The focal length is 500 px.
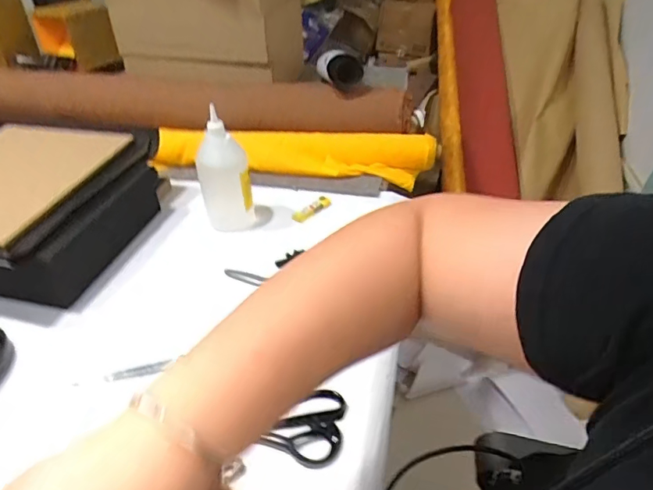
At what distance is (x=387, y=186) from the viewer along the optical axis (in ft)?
2.99

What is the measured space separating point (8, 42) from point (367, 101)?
3.568 feet

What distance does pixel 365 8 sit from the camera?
2176 millimetres

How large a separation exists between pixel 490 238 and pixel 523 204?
0.124 feet

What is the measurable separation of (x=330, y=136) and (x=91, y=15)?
765 millimetres

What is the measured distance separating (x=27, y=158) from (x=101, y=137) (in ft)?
0.44

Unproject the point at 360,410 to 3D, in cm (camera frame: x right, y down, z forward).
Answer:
(3.6, 17.6, 52.9)

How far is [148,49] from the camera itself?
1.29 m

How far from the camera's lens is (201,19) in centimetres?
118.6

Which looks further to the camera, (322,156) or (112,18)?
(112,18)

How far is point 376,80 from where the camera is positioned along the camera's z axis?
1.34m

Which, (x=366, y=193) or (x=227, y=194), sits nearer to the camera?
(x=227, y=194)

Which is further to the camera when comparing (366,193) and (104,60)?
(104,60)

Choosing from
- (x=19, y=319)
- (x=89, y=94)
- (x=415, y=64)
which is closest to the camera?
(x=19, y=319)

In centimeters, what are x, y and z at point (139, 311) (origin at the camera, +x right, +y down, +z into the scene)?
(-26.1, 9.3, 69.1)

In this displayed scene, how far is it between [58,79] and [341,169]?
0.64 metres

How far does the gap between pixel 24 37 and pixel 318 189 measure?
112.4 cm

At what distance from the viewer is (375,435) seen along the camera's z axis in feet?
1.67

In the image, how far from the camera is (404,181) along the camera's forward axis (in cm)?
92.7

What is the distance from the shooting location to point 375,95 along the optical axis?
93.1cm

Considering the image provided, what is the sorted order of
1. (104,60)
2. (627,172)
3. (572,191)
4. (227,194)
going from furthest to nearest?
(572,191) > (627,172) > (104,60) > (227,194)

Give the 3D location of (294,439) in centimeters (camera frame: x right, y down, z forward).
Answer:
(-3.3, 19.6, 49.9)

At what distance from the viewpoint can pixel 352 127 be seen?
1.05m
